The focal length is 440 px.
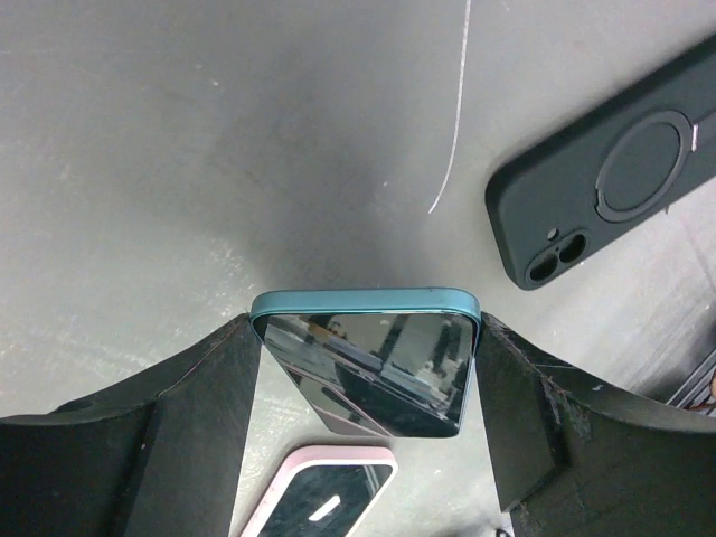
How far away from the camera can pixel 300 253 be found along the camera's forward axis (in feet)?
0.59

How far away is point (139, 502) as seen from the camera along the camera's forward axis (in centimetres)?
7.0

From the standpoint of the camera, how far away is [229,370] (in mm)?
113

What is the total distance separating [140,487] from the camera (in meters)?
0.07

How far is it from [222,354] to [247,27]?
0.316 feet

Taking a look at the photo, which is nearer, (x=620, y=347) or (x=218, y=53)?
(x=218, y=53)

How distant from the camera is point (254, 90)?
0.14 m

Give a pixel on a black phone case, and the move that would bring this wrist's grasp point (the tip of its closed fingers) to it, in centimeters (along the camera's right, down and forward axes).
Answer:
[611, 179], offset (11.7, -6.2, 5.6)

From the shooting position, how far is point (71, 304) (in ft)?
0.52

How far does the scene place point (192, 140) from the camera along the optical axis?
0.14m

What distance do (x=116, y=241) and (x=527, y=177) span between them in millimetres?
163

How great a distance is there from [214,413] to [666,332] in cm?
35.7

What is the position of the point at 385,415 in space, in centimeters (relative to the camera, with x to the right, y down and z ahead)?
(0.9, 5.8, 17.1)

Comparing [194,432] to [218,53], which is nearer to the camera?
[194,432]

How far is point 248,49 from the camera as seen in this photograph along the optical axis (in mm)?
133

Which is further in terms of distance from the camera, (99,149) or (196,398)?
(99,149)

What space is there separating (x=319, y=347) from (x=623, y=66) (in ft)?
0.58

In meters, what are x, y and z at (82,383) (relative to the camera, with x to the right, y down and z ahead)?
(-0.115, 0.046, 0.176)
